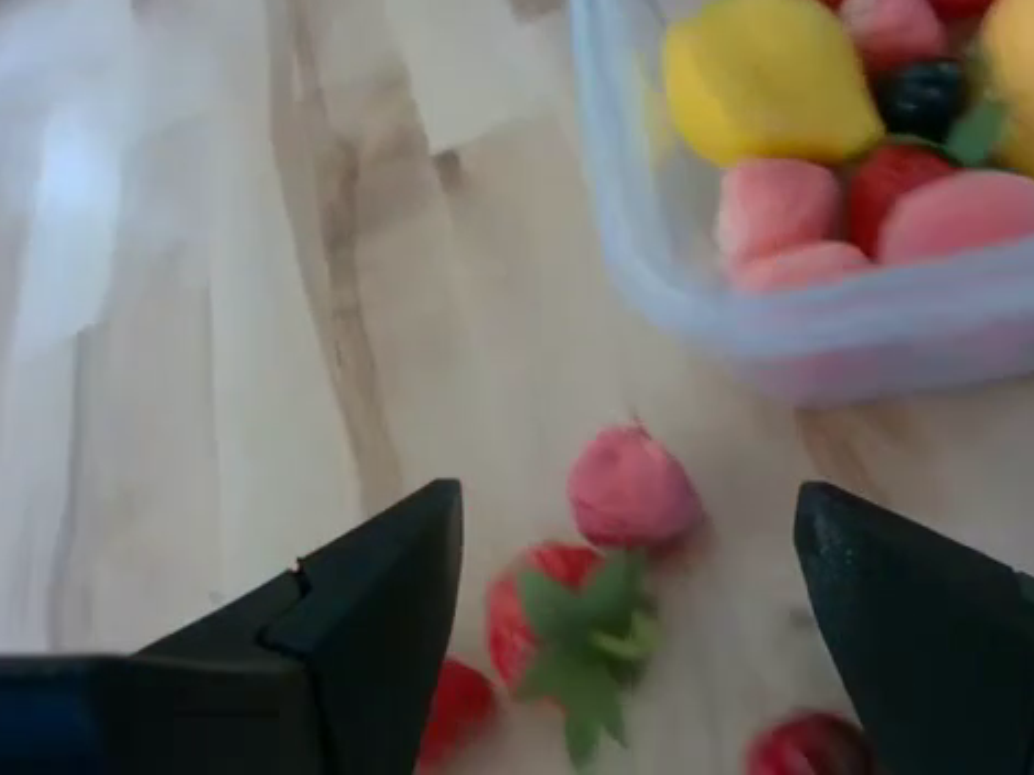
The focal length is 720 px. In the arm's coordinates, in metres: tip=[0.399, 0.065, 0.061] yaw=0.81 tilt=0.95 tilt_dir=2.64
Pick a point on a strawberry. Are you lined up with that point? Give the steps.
Strawberry: pixel (564, 630)
Where the gripper would land if lowered vertically: (702, 599)
Error right in the picture ≈ -0.024 m
Error up in the picture ≈ -0.010 m
Picture right, in the arm's axes = (cos(yaw), sin(yaw)) = (cos(0.81), sin(0.81)) = (0.689, 0.724)
Picture up, in the arm's axes = (-sin(yaw), cos(yaw)) = (-0.724, 0.689)
Move = error right × picture right + error up × picture up = -0.024 × (0.689, 0.724) + (-0.010) × (-0.724, 0.689) = (-0.009, -0.024) m
Goal = tip + move = (0.399, 0.065) + (-0.009, -0.024) = (0.390, 0.041) m
Distance to move = √((-0.009)² + (-0.024)²) = 0.026 m
Lined up (within 0.02 m)? 0.026 ≥ 0.02, so no
